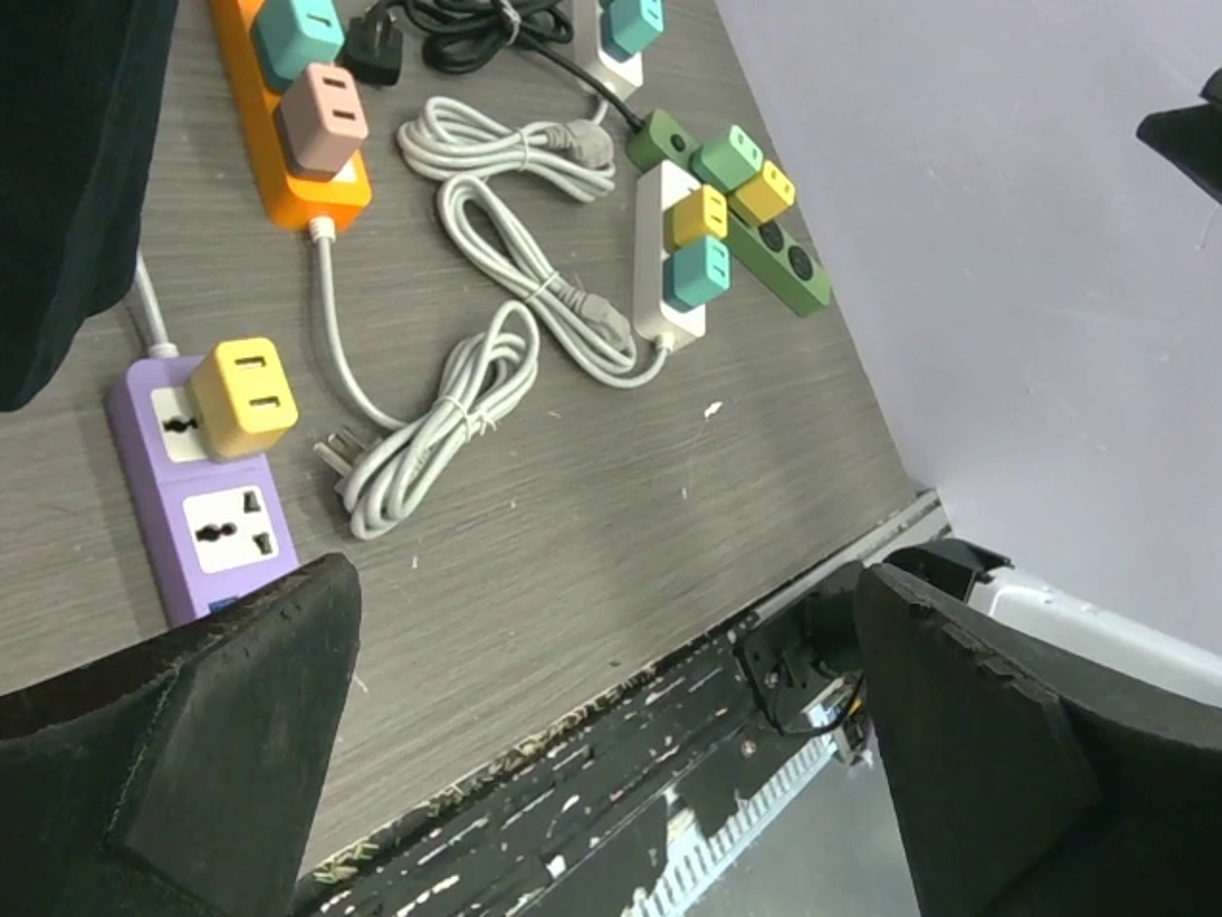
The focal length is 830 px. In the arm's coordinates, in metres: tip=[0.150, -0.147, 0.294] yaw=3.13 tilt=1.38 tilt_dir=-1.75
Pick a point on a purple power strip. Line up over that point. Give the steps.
Purple power strip: pixel (202, 498)
Where the gripper would land: (153, 728)
Gap right in the image ≈ -0.009 m, after correcting for the viewing angle (in raw pixels, the point is right of the landing spot)
Gap up in the image ≈ 0.091 m
Image right, in the arm's axes = (cos(yaw), sin(yaw)) = (cos(3.13), sin(3.13)) = (-1.000, 0.012)
Image up, in the arm's axes = (-sin(yaw), cos(yaw)) = (-0.012, -1.000)
Move = gap right × image right + gap up × image up = -0.009 × (-1.000, 0.012) + 0.091 × (-0.012, -1.000) = (0.008, -0.091) m
Target = tip + move = (0.150, -0.147) + (0.008, -0.091) = (0.158, -0.238) m
Length of the move = √(0.008² + (-0.091)²) = 0.091 m
Already lined up (within 0.02 m)? 0.091 ≥ 0.02, so no
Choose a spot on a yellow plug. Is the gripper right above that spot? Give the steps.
Yellow plug: pixel (237, 383)
Where the gripper would land: (153, 728)
Gap right in the image ≈ -0.017 m, after correcting for the viewing angle (in raw pixels, the point is right of the landing spot)
Gap up in the image ≈ 0.124 m
Image right, in the arm's axes = (cos(yaw), sin(yaw)) = (cos(3.13), sin(3.13)) = (-1.000, 0.012)
Image up, in the arm's axes = (-sin(yaw), cos(yaw)) = (-0.012, -1.000)
Move = gap right × image right + gap up × image up = -0.017 × (-1.000, 0.012) + 0.124 × (-0.012, -1.000) = (0.016, -0.124) m
Target = tip + move = (0.150, -0.147) + (0.016, -0.124) = (0.166, -0.271) m
Length of the move = √(0.016² + (-0.124)²) = 0.125 m
Lined up (within 0.02 m)? 0.125 ≥ 0.02, so no
